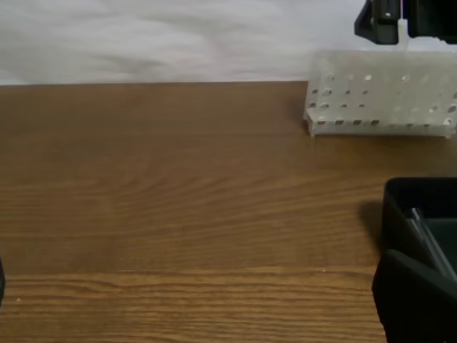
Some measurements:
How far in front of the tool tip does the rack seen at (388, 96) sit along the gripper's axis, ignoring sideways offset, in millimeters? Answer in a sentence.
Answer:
The remaining forward travel before the fingers are even with the rack is 360 millimetres.
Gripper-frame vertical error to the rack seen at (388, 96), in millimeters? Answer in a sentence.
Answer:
The TCP, moving up or down in the gripper frame to center on the rack seen at (388, 96), needs to go 87 millimetres down.
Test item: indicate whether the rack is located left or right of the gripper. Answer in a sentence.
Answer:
With the gripper as reference, the rack sits to the right.
